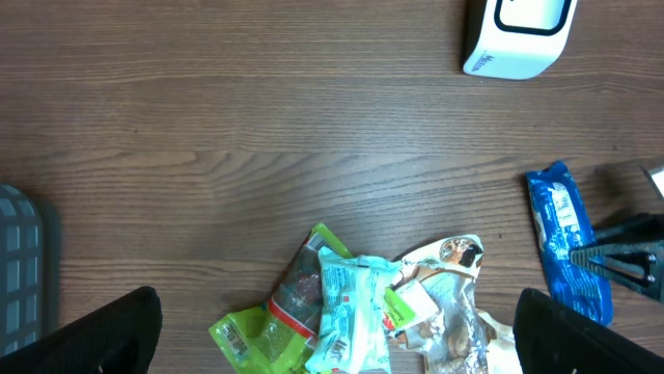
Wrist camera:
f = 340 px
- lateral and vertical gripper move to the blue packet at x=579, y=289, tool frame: right by 26.8 cm, down by 18.7 cm
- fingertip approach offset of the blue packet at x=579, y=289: 20.8 cm
